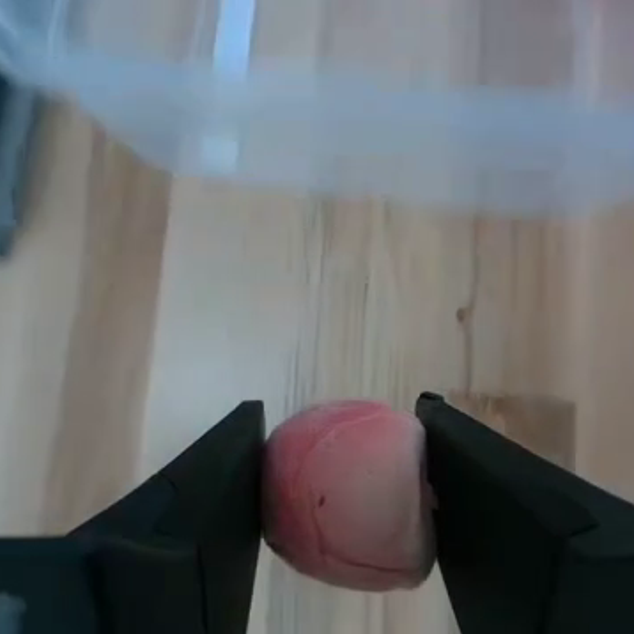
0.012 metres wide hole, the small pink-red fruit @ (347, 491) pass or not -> no
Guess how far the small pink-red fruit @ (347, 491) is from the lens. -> 8.5 centimetres
